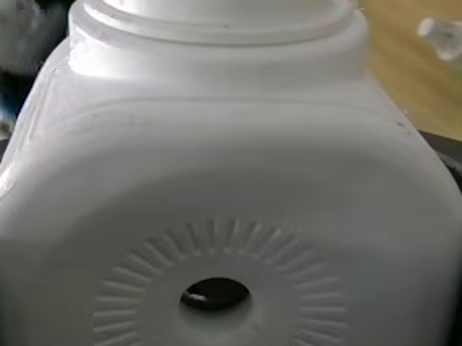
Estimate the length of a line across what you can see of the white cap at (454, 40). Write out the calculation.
Real size ~ 2.4 cm
Edge pixels: (447, 60), (461, 22)
Size in the image = sqrt((461 - 447)**2 + (60 - 22)**2) = 40 px
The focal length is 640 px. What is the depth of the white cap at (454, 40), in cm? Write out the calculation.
Distance = focal length * real size / size in the image = 640 * 2.4 / 40 = 38.4 cm
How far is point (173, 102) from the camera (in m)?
0.068
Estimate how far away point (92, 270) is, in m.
0.068
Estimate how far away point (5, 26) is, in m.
0.220
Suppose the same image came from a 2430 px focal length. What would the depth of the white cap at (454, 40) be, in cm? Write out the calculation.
Distance = focal length * real size / size in the image = 2430 * 2.4 / 40 = 145.8 cm
